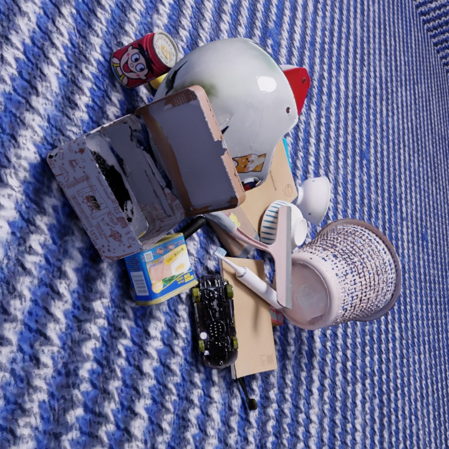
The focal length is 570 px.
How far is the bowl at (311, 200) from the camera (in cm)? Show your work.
Edges: (315, 177), (315, 224)
True span parallel to the image plane ≈ 11.1 cm
Apparent span = 224 − 177 = 47 px
Depth = focal length × true span ÷ apparent span = 570 × 11.1 ÷ 47 = 134.6 cm
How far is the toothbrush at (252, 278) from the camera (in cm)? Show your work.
Edges: (213, 252), (282, 306)
True span parallel to the image plane ≈ 15.8 cm
Apparent span = √((282 − 213)² + (306 − 252)²) = 88 px
Depth = focal length × true span ÷ apparent span = 570 × 15.8 ÷ 88 = 102.3 cm
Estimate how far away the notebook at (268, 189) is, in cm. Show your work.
Edges: (286, 147), (244, 213)
True span parallel to the image plane ≈ 16.3 cm
Apparent span = √((286 − 244)² + (213 − 147)²) = 78 px
Depth = focal length × true span ÷ apparent span = 570 × 16.3 ÷ 78 = 119.1 cm
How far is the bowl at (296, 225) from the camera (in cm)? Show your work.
Edges: (259, 229), (307, 229)
True span parallel to the image plane ≈ 10.1 cm
Apparent span = 307 − 259 = 48 px
Depth = focal length × true span ÷ apparent span = 570 × 10.1 ÷ 48 = 119.9 cm
